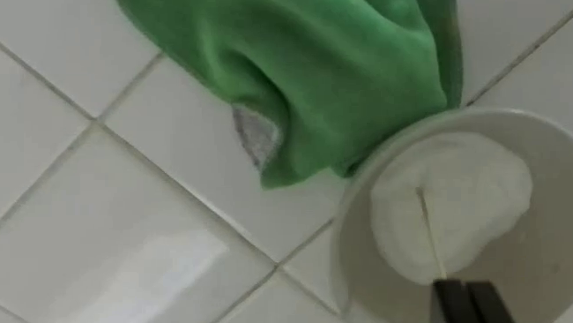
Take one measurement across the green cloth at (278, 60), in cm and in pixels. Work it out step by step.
True span ≈ 12.3 cm
Endpoints: (174, 60), (460, 60)
Apparent span = 460 - 174 = 286 px
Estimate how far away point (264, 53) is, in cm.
25.8
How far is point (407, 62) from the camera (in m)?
0.259
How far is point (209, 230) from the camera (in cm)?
32.3
